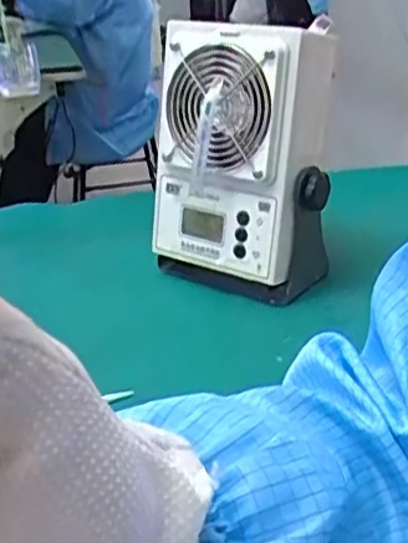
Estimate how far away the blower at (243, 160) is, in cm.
71.3
